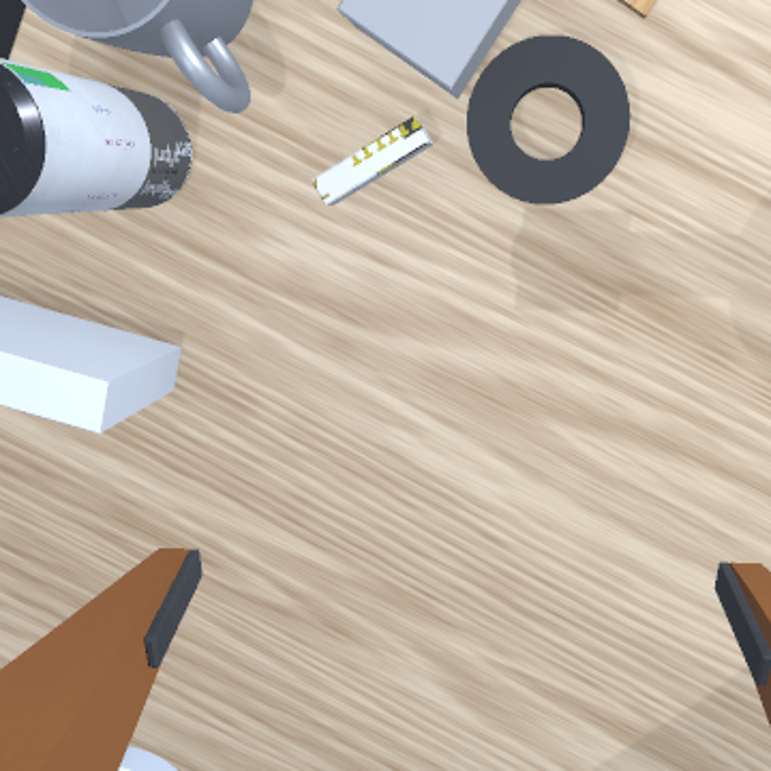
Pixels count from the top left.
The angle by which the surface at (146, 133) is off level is 90 degrees.
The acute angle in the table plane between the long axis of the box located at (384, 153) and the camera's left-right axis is 31 degrees.
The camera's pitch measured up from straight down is 16 degrees.
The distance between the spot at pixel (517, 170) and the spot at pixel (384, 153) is 6 cm.
